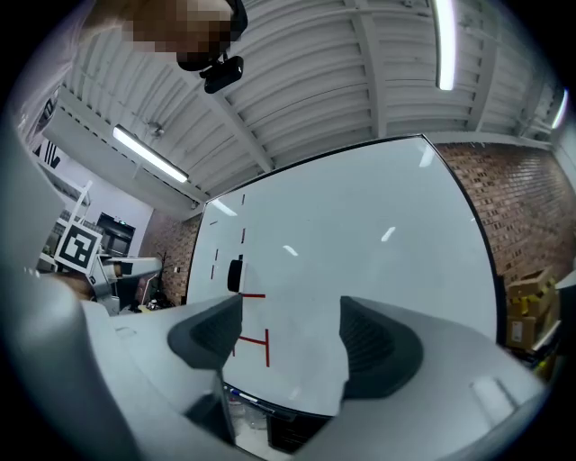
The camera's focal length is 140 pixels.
Prompt: the depth at the eraser near (236,274) in m? Digits only.
Response: 0.440

Prompt: Would you say pixel (268,200) or pixel (310,140) is farther from the camera?
Response: pixel (310,140)

Prompt: Based on this photo, what's the distance between the eraser near (236,274) and pixel (272,120) in m? Digits only.
Response: 1.714

Prompt: Please tell me the depth of pixel (244,193) as seen from the camera. Use m. Digits only.
Response: 0.646

Prompt: Quick one: pixel (184,152) or pixel (191,260), which is farther out from the camera?
Response: pixel (184,152)

